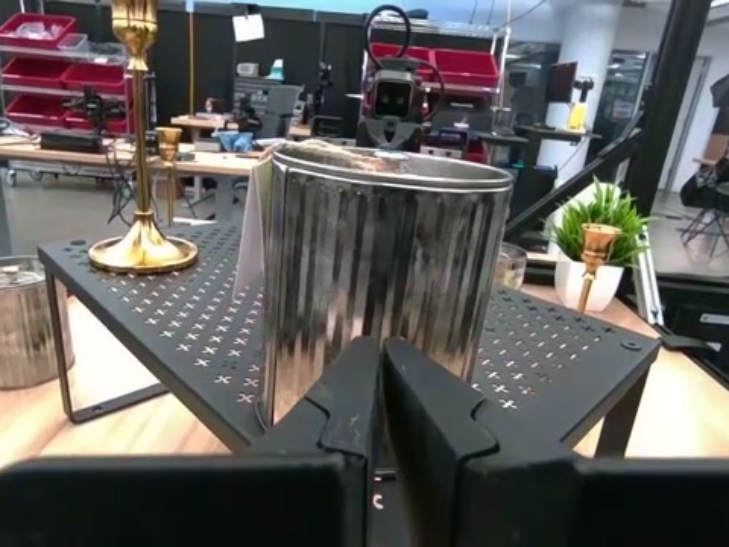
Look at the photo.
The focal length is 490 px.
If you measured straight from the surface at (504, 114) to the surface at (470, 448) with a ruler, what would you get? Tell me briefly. That's roughly 446.4 cm.
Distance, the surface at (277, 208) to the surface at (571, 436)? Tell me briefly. 13.9 cm
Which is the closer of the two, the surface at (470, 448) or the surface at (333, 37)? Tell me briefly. the surface at (470, 448)
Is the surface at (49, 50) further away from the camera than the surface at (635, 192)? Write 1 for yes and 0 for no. 1
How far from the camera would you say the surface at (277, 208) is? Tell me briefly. Looks like 14.4 cm.
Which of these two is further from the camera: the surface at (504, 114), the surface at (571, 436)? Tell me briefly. My answer is the surface at (504, 114).
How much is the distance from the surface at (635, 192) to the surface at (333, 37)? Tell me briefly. It's about 419.3 cm.
